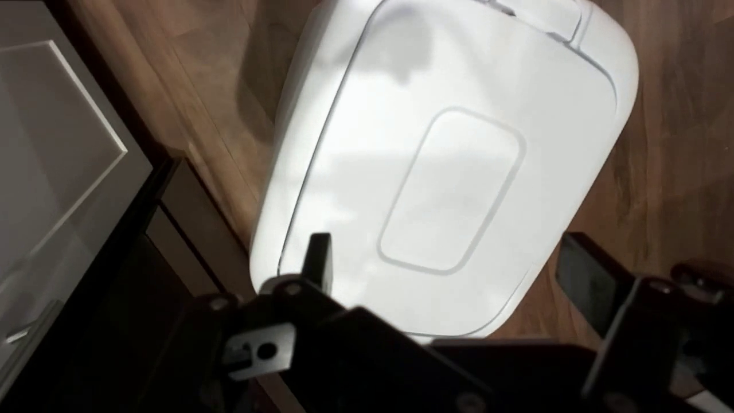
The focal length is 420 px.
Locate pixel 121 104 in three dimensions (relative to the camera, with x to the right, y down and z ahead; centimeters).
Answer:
(-49.1, -20.5, 83.5)

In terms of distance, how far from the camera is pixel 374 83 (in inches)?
13.34

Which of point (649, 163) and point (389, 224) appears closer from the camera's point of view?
point (389, 224)

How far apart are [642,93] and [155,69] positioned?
1.18 meters

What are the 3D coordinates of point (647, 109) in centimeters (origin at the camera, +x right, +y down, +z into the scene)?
(75.3, -26.6, 114.1)

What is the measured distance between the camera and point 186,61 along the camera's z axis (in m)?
0.83

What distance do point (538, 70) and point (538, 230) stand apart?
16.2 cm

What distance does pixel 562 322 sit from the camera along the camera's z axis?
1404mm

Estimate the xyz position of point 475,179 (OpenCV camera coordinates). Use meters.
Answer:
(0.099, -0.026, 0.393)

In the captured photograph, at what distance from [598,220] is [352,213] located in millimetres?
1128

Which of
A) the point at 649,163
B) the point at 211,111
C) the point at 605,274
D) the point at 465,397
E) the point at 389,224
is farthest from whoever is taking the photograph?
the point at 649,163

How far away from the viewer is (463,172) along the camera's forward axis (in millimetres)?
387

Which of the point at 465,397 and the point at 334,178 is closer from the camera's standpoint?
the point at 465,397

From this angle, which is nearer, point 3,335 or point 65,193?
point 3,335

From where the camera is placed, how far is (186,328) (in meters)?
0.10

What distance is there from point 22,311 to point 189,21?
2.043ft

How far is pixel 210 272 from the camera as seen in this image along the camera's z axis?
74.6 centimetres

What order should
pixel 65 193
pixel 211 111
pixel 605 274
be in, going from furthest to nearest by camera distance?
1. pixel 211 111
2. pixel 65 193
3. pixel 605 274

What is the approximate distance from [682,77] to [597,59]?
1.00 metres

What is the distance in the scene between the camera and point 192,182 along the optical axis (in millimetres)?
871

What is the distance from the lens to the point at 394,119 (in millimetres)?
354

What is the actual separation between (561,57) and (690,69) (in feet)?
3.43

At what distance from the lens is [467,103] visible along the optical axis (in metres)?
0.36
